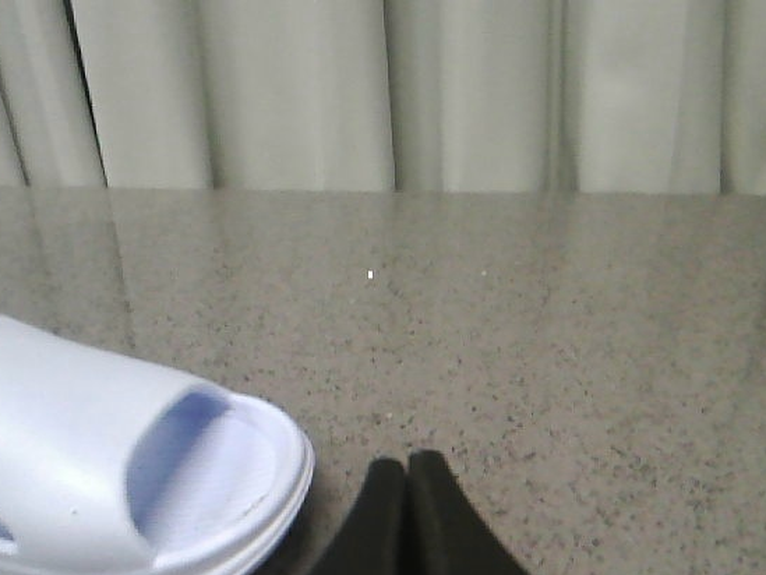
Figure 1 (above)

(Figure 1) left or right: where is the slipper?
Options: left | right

left

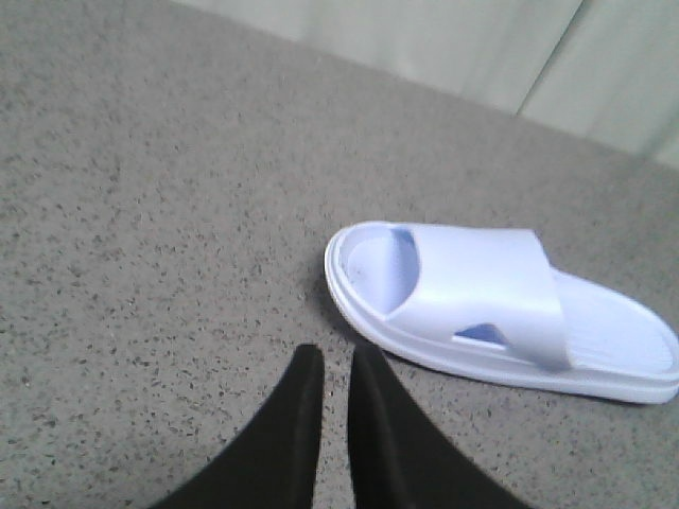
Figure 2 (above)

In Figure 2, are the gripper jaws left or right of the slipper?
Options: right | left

left

